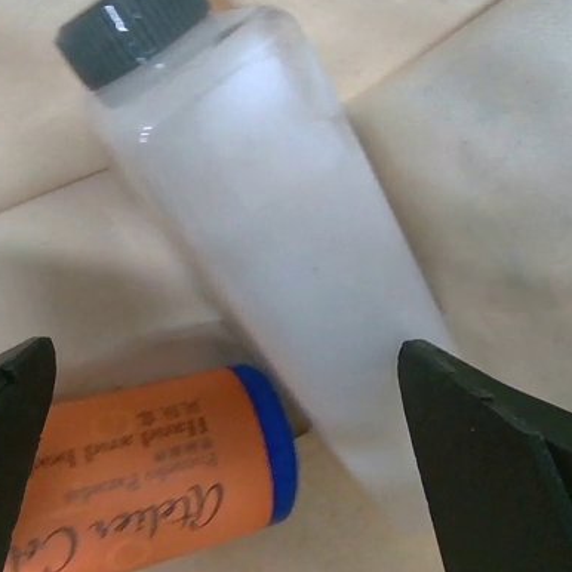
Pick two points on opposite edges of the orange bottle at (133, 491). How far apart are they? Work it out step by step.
Real size ~ 5.0 cm
Endpoints: (102, 392), (156, 563)
Apparent size = sqrt((156 - 102)**2 + (563 - 392)**2) = 179 px
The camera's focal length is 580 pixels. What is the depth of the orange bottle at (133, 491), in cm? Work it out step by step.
Distance from the camera = focal length * real size / apparent size = 580 * 5.0 / 179 = 16.2 cm
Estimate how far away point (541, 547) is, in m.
0.08
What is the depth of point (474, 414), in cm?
10.5
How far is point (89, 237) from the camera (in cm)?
19.2
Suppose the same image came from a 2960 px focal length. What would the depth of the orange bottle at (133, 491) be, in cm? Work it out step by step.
Distance from the camera = focal length * real size / apparent size = 2960 * 5.0 / 179 = 82.7 cm
